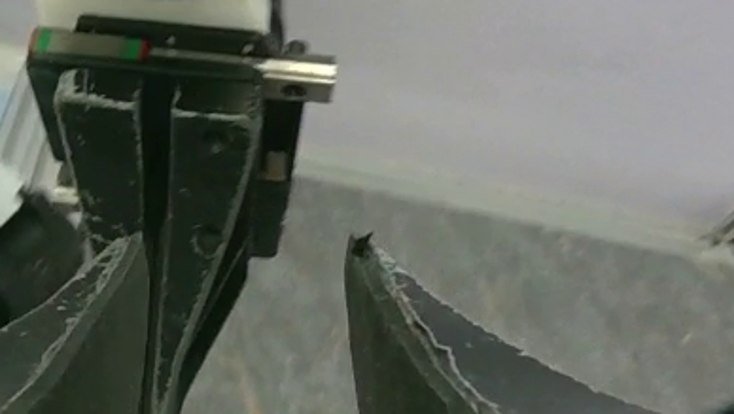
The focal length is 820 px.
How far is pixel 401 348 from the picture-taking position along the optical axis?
9.5 cm

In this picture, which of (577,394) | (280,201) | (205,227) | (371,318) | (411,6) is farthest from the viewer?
(411,6)

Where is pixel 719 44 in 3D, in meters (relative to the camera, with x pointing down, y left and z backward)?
(-0.151, -0.322, -0.796)

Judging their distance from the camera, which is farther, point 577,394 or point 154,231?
point 154,231

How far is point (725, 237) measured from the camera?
3.260ft

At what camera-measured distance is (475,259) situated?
802mm

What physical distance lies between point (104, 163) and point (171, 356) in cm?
5.9

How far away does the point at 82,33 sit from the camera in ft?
0.654

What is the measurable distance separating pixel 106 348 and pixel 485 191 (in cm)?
79.3

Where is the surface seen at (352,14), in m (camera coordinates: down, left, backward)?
(-0.178, 0.014, -0.753)

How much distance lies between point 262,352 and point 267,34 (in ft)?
1.572

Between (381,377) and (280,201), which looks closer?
(381,377)

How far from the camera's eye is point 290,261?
0.720 metres

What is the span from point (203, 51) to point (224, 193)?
0.037 metres

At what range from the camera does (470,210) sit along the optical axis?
0.841 meters

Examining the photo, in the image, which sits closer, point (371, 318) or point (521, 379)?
point (521, 379)

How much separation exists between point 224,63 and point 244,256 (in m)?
0.085

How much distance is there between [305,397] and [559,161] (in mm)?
419

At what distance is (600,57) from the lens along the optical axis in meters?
0.802

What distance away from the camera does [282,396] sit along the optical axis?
0.640 metres

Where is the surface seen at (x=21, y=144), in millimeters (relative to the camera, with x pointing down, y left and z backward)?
(-55, 306, -689)

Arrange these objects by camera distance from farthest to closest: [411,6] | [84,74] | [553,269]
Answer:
1. [553,269]
2. [411,6]
3. [84,74]

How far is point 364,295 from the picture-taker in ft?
0.393
